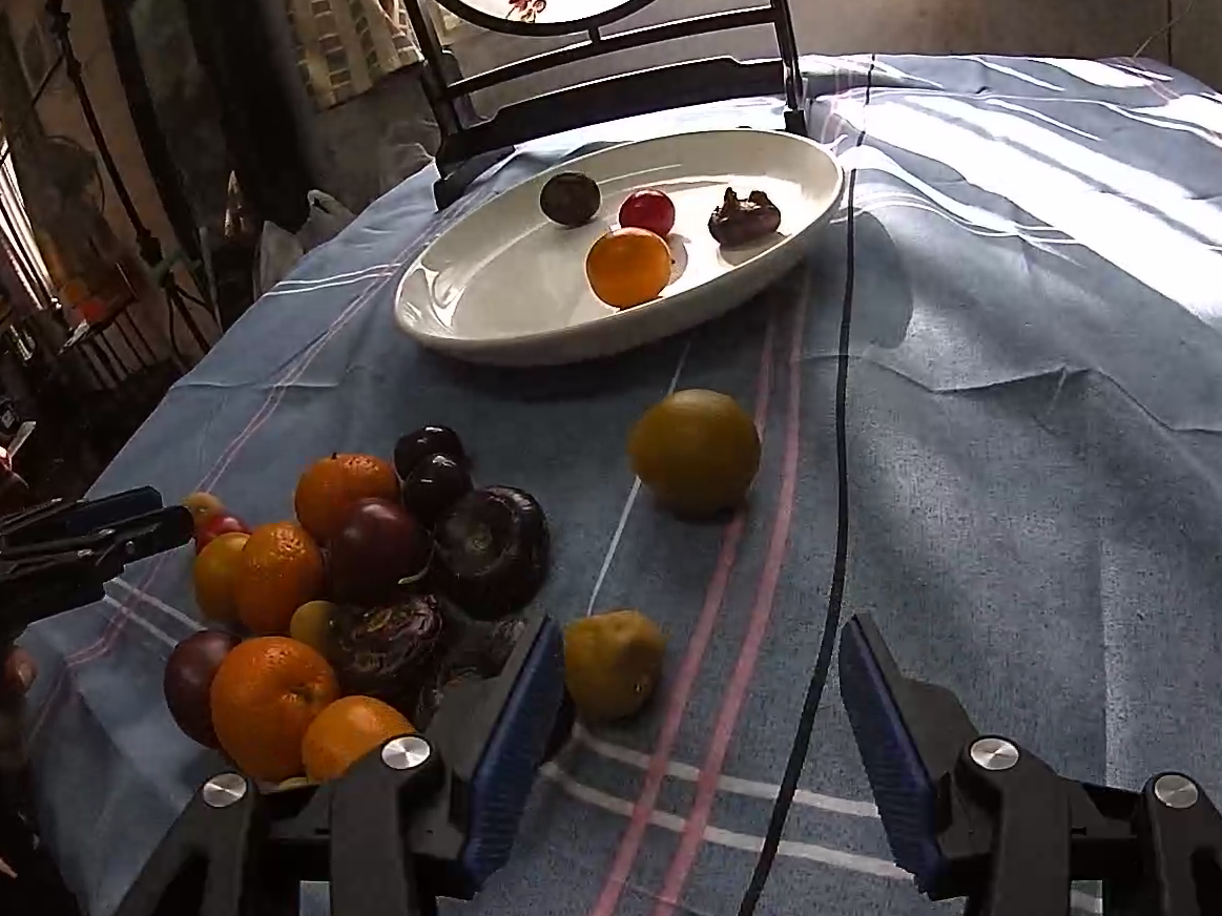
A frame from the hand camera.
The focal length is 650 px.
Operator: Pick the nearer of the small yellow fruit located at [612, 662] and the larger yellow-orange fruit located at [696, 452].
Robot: The small yellow fruit
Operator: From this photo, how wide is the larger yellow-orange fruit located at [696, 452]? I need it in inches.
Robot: Approx. 1.7 inches
